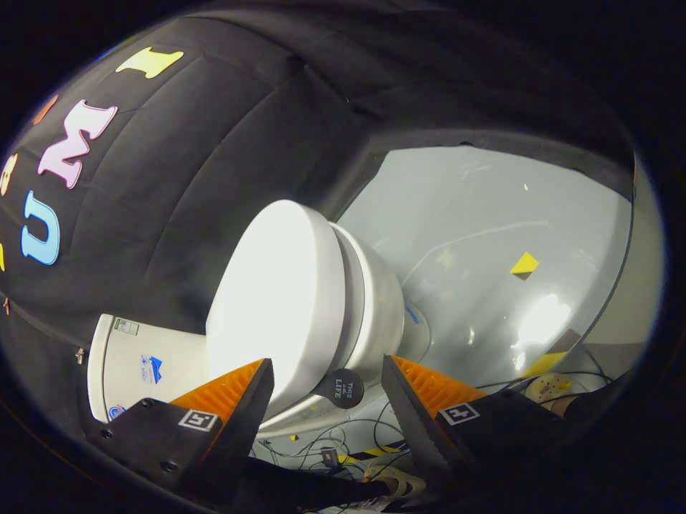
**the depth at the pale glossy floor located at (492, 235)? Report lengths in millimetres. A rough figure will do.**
435 mm

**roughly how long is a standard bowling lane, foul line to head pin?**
About 18.3 m, or 60 feet.

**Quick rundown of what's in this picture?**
A fisheye view over a two-finger gripper with orange pads shows a white toilet on a pale glossy surface, with a black cloth backdrop carrying colorful letters.

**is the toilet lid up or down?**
The lid is down.

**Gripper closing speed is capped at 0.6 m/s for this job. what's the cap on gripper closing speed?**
It's capped at 0.6 m/s.

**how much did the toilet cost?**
Can't tell its price from the photo.

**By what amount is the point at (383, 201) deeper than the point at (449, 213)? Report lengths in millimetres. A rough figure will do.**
194 mm

